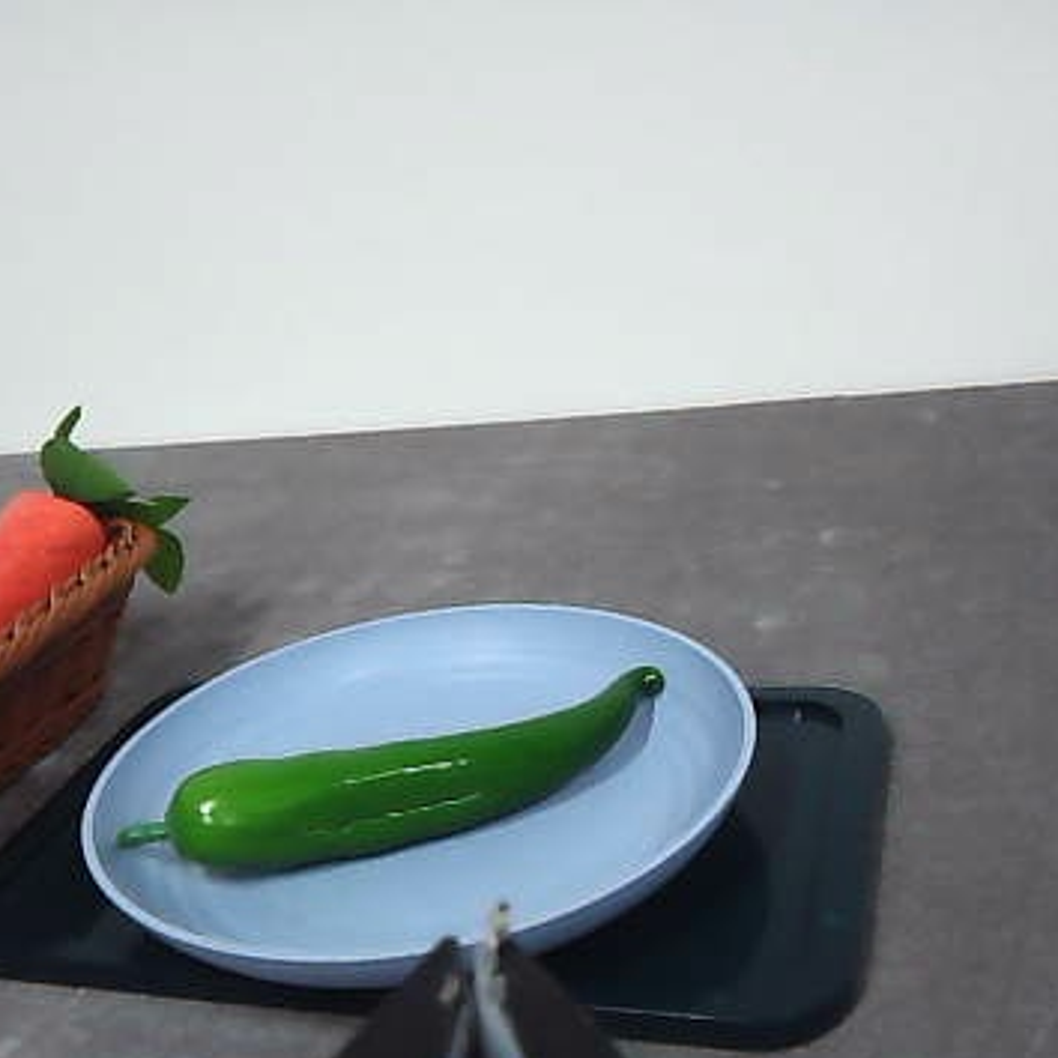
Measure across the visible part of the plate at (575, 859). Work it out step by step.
Physical size ≈ 18.9 cm
Opposite edges: (89, 870), (750, 717)
Size in pixels = √((750 − 89)² + (870 − 717)²) = 678 px
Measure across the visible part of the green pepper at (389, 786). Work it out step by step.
Physical size ≈ 14.9 cm
Opposite edges: (136, 845), (620, 734)
Size in pixels = √((620 − 136)² + (845 − 734)²) = 497 px
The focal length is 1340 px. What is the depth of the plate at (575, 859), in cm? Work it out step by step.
Depth = focal length × physical size ÷ size in pixels = 1340 × 18.9 ÷ 678 = 37.4 cm
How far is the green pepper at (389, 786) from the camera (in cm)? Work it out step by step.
Depth = focal length × physical size ÷ size in pixels = 1340 × 14.9 ÷ 497 = 40.2 cm
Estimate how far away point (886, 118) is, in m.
0.651
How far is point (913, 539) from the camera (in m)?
0.548
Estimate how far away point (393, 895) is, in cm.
37.8
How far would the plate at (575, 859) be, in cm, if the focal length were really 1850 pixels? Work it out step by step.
Depth = focal length × physical size ÷ size in pixels = 1850 × 18.9 ÷ 678 = 51.6 cm
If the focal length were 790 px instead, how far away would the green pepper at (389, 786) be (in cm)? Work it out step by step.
Depth = focal length × physical size ÷ size in pixels = 790 × 14.9 ÷ 497 = 23.7 cm
